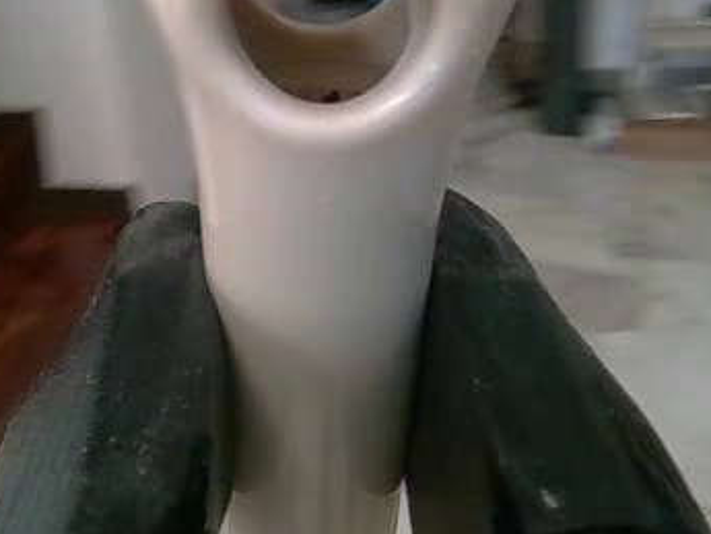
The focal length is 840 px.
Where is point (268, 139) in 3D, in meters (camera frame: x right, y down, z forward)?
(-0.007, -0.010, 0.062)

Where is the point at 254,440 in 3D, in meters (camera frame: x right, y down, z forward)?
(-0.009, 0.015, 0.077)

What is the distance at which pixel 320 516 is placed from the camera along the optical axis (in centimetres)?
8.7

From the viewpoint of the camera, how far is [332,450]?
0.081 metres

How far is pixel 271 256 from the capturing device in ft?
0.223

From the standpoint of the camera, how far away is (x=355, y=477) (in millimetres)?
85

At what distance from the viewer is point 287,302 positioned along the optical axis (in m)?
0.069

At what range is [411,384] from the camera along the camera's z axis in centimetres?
8.2

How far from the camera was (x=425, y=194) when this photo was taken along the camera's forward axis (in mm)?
70

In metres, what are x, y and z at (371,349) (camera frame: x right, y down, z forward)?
(0.001, 0.007, 0.074)

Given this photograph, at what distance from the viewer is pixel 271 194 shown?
0.065 meters

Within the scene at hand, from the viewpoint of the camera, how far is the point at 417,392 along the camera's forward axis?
82 mm
